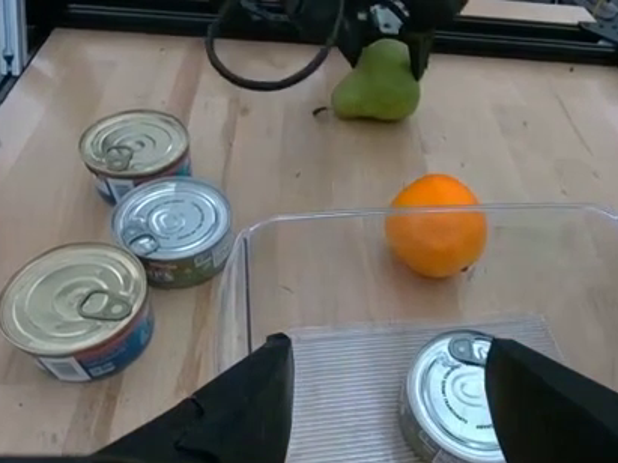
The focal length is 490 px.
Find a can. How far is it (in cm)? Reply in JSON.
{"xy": [75, 320], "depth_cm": 28.3}
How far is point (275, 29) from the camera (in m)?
0.580
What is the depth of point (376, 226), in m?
0.411
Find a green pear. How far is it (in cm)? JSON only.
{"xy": [376, 92], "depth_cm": 46.8}
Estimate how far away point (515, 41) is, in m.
0.615
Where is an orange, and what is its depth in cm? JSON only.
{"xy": [436, 239], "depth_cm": 34.2}
